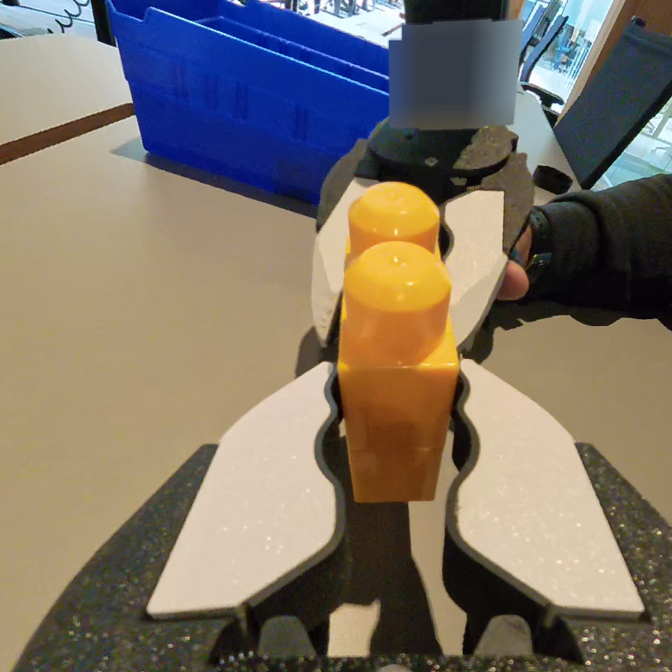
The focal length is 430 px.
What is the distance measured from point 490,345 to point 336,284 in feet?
0.561

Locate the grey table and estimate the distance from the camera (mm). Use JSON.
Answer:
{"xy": [83, 336], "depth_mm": 244}

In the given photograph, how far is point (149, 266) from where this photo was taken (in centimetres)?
30.1

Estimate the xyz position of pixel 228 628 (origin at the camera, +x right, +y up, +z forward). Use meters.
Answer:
(-0.015, -0.042, 0.058)

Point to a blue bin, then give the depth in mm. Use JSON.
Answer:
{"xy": [231, 115], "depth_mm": 388}

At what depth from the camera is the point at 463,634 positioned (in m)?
0.147

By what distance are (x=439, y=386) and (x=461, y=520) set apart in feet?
0.146

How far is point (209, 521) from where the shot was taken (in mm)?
75

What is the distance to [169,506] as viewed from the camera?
8.0 centimetres

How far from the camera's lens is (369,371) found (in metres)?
0.109

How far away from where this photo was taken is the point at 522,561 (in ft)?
0.199

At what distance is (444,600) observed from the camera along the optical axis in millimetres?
157

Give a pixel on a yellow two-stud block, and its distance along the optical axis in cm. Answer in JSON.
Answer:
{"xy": [397, 424], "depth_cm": 11.9}

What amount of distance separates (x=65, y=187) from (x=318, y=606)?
0.371 meters

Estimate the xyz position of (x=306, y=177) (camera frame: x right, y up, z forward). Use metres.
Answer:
(-0.019, 0.130, 0.406)

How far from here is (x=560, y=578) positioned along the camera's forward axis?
57 millimetres
